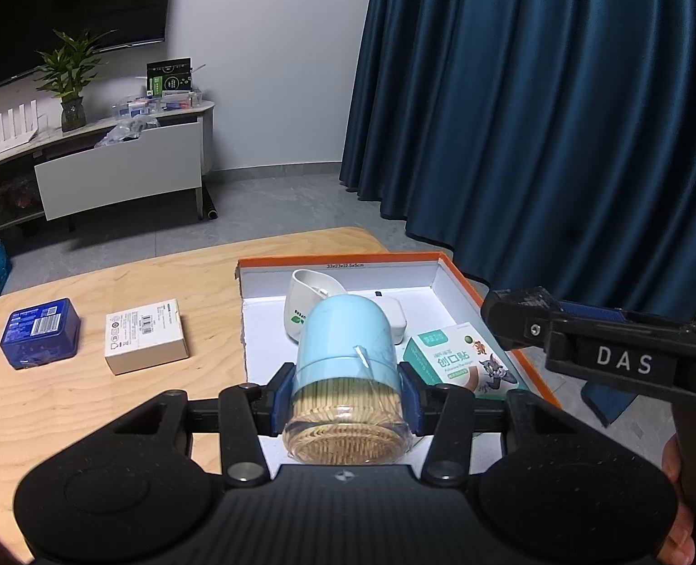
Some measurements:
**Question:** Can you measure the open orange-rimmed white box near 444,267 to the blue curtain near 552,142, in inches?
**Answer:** 26.8 in

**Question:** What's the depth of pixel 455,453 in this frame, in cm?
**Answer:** 6.5 cm

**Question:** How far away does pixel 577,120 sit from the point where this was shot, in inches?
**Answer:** 25.2 in

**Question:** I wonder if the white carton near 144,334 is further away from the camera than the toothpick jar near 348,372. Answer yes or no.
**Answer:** yes

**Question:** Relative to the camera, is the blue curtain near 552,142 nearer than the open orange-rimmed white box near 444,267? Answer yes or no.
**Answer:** no

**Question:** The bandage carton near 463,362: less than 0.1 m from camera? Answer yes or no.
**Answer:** no

